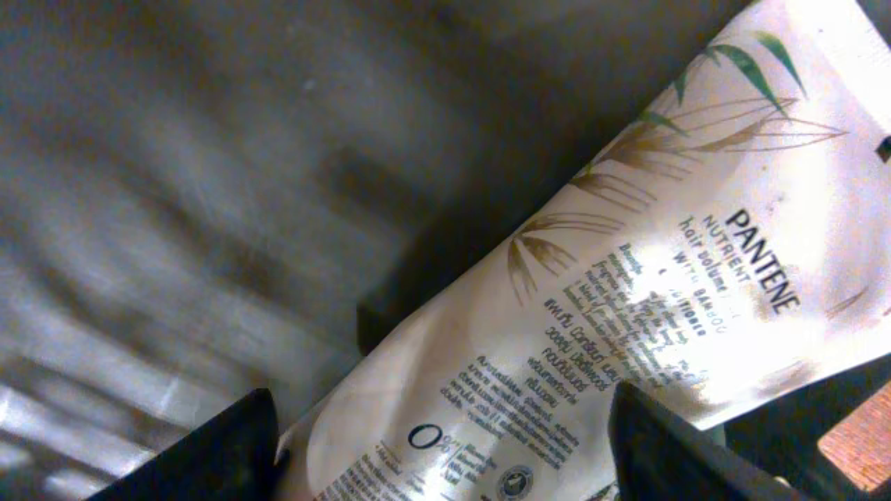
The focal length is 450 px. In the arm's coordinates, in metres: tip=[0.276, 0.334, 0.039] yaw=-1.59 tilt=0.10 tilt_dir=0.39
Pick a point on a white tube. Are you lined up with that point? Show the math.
White tube: pixel (688, 280)
Where the gripper would land: (442, 411)
Offset right in the picture: about 0.041 m
Offset up in the picture: about 0.034 m
Picture right, in the arm's axes = (cos(yaw), sin(yaw)) = (cos(-1.59), sin(-1.59)) = (-0.019, -1.000)
Picture up, in the arm's axes = (-sin(yaw), cos(yaw)) = (1.000, -0.019)
Move = offset right * picture right + offset up * picture up = 0.041 * (-0.019, -1.000) + 0.034 * (1.000, -0.019) = (0.033, -0.042) m
Target = tip + move = (0.276, 0.334) + (0.033, -0.042) = (0.309, 0.292) m
Distance to move = sqrt(0.033^2 + (-0.042)^2) = 0.053 m
Lined up (within 0.02 m)? 0.053 >= 0.02, so no
